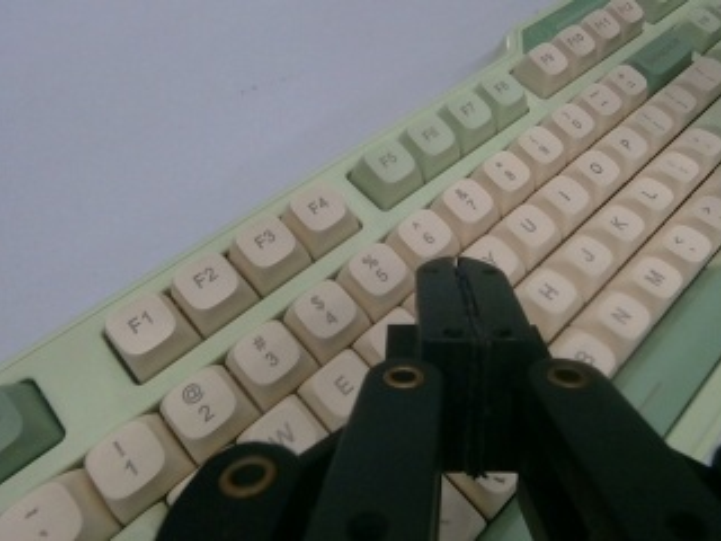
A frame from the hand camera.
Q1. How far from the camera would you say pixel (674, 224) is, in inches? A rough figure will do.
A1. 6 in

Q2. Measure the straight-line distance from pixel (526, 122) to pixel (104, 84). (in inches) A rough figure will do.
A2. 8 in

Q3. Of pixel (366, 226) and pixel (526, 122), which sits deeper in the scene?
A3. pixel (526, 122)

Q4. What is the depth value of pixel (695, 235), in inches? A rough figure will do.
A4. 6 in

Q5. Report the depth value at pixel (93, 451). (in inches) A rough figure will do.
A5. 4 in

